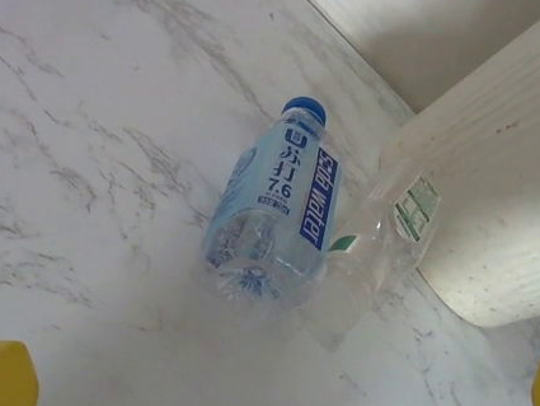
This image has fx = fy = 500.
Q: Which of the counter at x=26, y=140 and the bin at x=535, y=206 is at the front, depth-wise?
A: The counter is closer.
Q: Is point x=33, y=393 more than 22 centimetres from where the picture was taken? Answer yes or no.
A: No
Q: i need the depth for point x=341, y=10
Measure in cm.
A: I'd estimate 55.4 centimetres.
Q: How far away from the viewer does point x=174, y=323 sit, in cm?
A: Somewhere near 24.2 centimetres.
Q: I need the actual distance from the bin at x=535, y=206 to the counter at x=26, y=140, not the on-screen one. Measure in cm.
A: approx 33.1 centimetres
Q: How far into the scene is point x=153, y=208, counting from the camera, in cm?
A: 26.6 centimetres.
